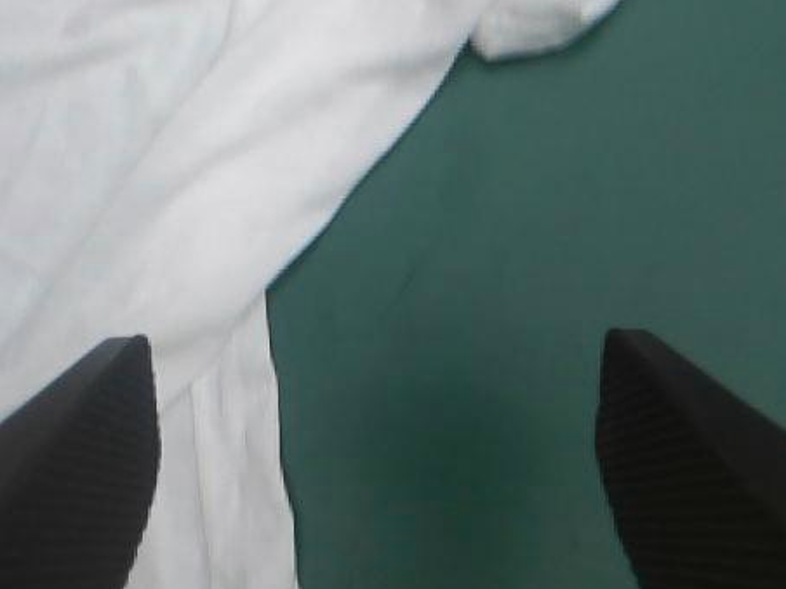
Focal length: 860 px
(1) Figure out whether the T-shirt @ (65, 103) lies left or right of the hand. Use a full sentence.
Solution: To reach the T-shirt @ (65, 103), the hand has to go left.
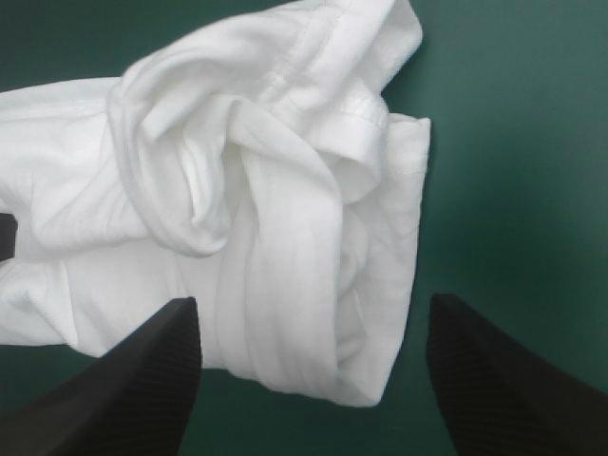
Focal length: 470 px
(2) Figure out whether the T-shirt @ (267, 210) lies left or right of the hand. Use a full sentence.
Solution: To reach the T-shirt @ (267, 210), the hand has to go left.
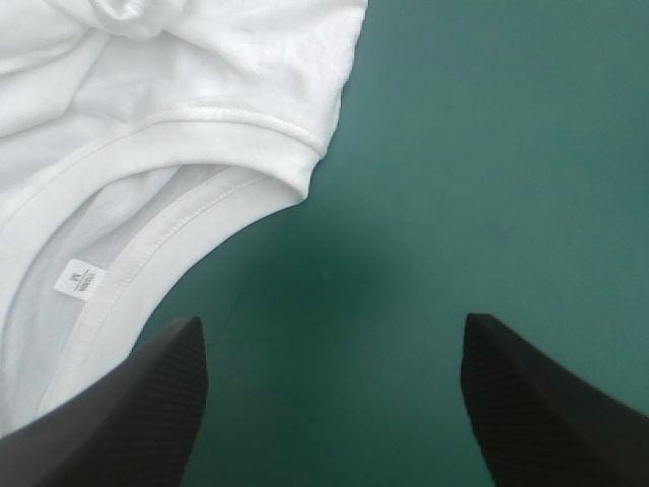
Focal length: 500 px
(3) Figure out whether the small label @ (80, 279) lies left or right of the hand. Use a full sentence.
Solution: To reach the small label @ (80, 279), the hand has to go left.
